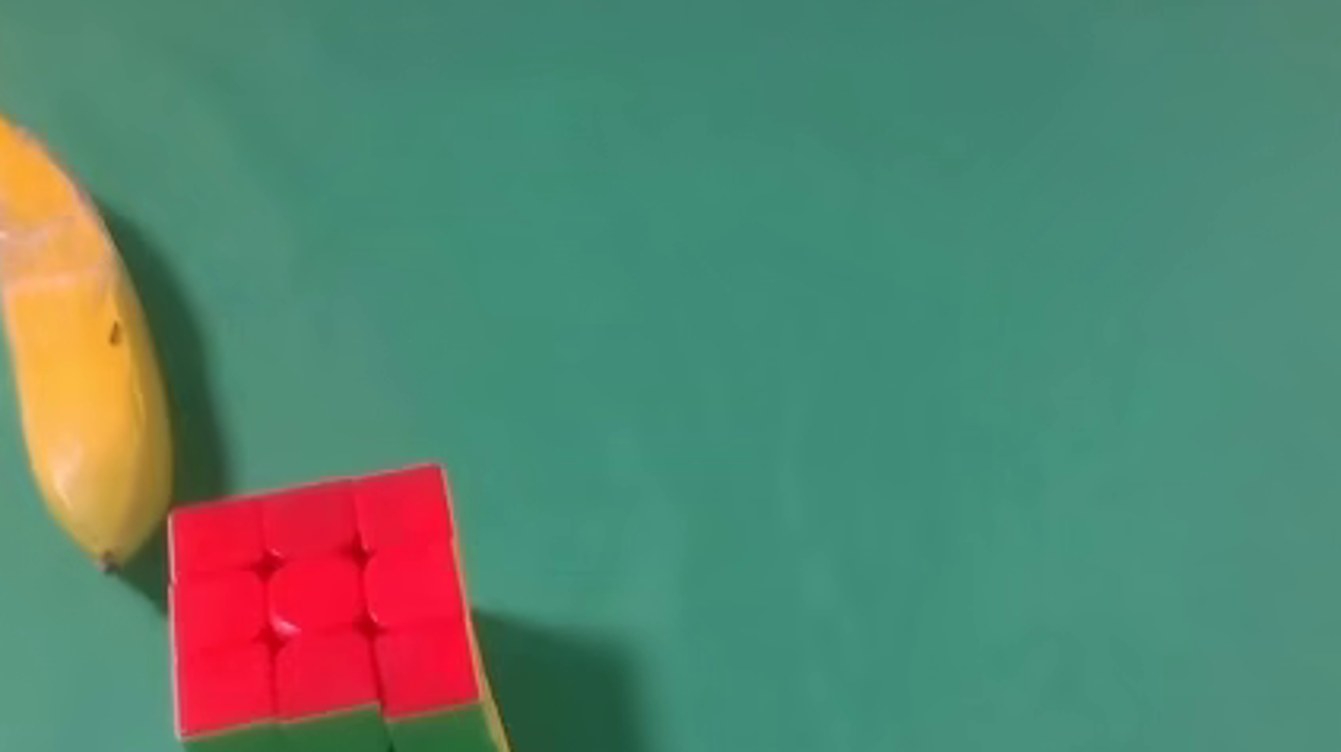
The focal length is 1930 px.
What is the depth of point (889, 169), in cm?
54.4
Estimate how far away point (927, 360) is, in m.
0.50
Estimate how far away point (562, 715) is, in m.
0.43
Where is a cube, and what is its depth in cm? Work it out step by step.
Pixel: (340, 731)
Opposite edges: (175, 716), (474, 644)
Apparent span = √((474 − 175)² + (716 − 644)²) = 308 px
True span ≈ 5.8 cm
Depth = focal length × true span / apparent span = 1930 × 5.8 / 308 = 36.3 cm
